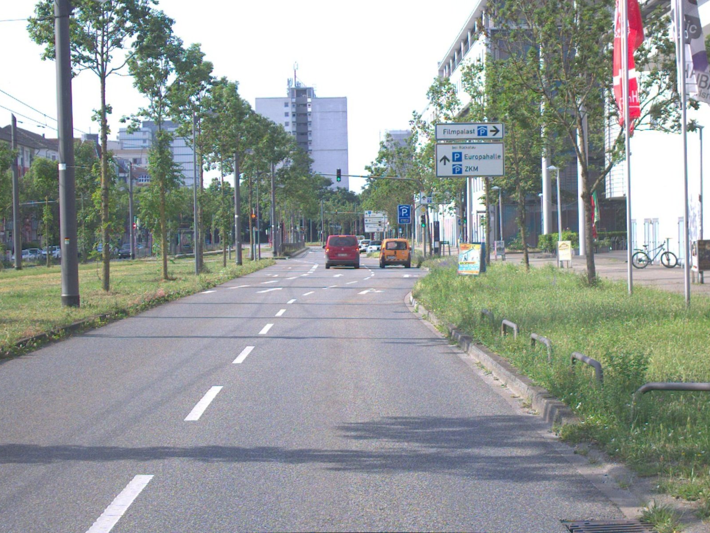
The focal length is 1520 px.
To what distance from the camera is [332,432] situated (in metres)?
12.3

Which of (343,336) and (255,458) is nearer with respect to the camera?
(255,458)

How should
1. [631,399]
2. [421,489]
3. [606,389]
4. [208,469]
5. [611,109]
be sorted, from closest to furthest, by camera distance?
[421,489], [208,469], [631,399], [606,389], [611,109]

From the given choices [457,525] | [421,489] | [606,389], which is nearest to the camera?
[457,525]

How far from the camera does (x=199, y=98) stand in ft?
166

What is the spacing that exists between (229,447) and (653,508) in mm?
3710

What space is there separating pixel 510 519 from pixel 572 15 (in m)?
27.4

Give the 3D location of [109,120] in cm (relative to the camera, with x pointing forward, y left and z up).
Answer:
(3687, 595, 352)

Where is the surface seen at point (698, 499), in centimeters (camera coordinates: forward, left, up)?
(861, -194, -131)

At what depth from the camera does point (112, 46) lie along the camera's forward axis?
3781cm

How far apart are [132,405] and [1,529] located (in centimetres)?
606

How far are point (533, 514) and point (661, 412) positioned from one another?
297 cm

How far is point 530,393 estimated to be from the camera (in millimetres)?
14791

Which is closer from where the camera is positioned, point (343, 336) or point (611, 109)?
point (343, 336)

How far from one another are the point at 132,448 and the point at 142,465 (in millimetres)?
889

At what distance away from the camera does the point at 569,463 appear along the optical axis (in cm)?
1070

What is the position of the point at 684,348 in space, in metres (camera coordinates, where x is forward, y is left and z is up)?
(18.38, -3.99, -0.99)

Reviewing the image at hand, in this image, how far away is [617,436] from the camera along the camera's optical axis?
1087 cm

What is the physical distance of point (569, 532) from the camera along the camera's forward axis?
820 centimetres

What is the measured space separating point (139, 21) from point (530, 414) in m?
24.3

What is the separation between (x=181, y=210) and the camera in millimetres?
49975

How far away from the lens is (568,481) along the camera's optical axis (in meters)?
9.96

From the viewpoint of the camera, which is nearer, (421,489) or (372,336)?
(421,489)
